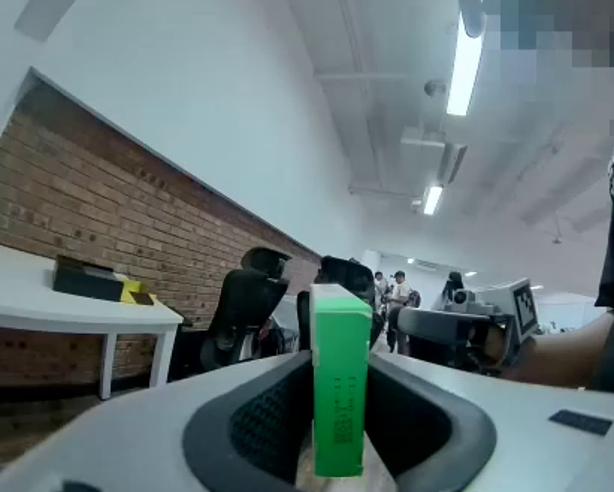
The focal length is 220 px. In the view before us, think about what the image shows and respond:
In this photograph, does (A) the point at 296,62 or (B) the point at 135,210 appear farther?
(A) the point at 296,62

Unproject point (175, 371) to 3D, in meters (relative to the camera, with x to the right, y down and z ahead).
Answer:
(-0.874, 0.817, 1.293)

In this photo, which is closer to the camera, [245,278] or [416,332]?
[416,332]

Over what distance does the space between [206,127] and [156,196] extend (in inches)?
20.11

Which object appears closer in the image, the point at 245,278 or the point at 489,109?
the point at 245,278

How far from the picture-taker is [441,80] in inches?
61.38

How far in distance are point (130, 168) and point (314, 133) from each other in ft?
6.48

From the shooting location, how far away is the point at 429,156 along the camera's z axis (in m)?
2.40

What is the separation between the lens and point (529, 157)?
6.995 ft

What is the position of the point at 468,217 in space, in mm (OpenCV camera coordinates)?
(3454, -610, 4135)

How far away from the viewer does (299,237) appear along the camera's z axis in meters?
2.68

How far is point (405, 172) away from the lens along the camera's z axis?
2.96 m

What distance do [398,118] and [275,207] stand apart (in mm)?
1927

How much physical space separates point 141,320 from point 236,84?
4.919 feet

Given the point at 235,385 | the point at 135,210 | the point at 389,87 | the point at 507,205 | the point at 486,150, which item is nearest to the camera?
the point at 235,385

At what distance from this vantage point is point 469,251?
4.01 meters

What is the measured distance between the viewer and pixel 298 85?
6.362ft

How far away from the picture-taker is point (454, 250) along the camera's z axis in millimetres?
4149

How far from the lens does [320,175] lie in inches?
112.83

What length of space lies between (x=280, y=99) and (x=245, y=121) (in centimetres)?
50.5

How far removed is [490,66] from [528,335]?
261.1 cm

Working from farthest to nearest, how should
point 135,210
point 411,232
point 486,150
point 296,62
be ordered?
1. point 411,232
2. point 486,150
3. point 296,62
4. point 135,210

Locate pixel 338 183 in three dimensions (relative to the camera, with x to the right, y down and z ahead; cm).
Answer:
(49.2, -101.0, 351.5)
